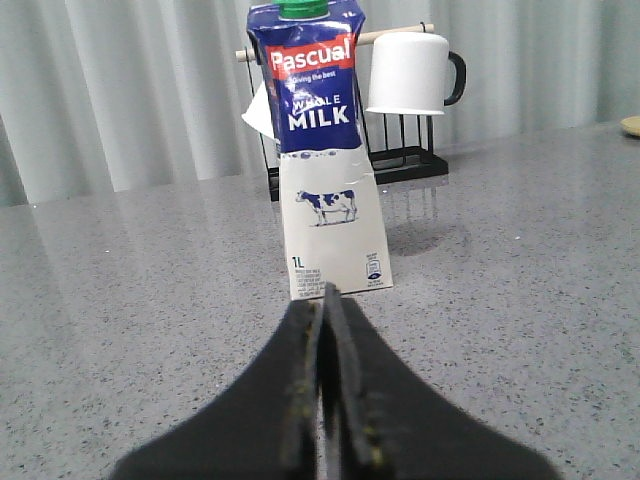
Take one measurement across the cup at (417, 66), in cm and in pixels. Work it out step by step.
Real span ≈ 8.5 cm
Edges: (415, 114), (420, 33)
Span in pixels = √((420 − 415)² + (114 − 33)²) = 81 px
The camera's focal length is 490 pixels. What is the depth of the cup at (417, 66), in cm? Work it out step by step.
Depth = focal length × real span ÷ span in pixels = 490 × 8.5 ÷ 81 = 51.4 cm
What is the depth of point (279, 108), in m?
0.302
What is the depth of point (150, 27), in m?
0.702
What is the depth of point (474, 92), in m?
0.765
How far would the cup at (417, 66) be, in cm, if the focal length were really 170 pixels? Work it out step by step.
Depth = focal length × real span ÷ span in pixels = 170 × 8.5 ÷ 81 = 17.8 cm
